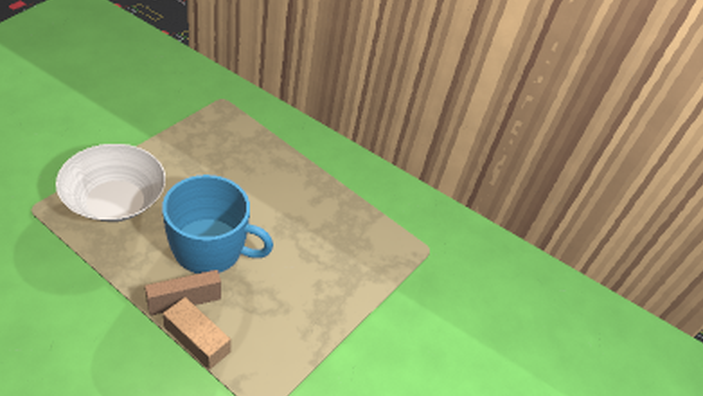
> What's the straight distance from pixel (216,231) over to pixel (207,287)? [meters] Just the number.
0.097
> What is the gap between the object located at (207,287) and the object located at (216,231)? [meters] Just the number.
0.013
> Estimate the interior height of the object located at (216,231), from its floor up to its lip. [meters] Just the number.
0.067
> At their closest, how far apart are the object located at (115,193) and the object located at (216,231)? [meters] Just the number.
0.023
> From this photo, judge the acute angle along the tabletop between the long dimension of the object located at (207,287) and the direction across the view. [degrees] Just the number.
21
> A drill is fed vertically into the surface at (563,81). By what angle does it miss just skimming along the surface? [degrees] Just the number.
0
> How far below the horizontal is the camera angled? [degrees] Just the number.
48
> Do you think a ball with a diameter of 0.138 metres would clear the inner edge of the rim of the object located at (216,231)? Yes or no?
no
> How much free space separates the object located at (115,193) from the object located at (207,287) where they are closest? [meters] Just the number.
0.091
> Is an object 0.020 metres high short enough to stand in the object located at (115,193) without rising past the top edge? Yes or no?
yes
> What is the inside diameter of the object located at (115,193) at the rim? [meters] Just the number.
0.114
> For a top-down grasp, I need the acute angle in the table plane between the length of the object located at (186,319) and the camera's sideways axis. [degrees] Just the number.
42
